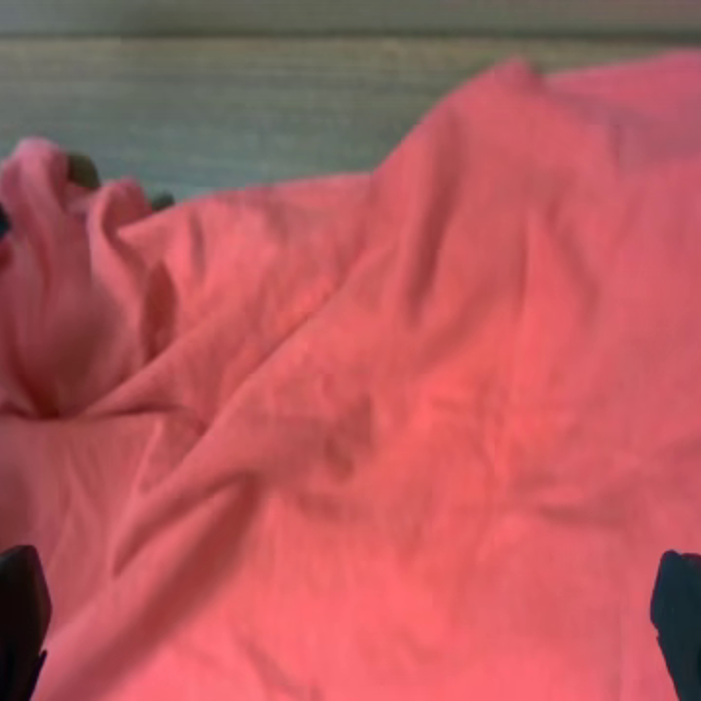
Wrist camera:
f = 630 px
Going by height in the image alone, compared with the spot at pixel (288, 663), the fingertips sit higher.
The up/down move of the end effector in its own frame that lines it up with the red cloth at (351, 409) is 3 in down.
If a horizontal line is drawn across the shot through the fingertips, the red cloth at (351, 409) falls above it.
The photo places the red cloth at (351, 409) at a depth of 11 in.
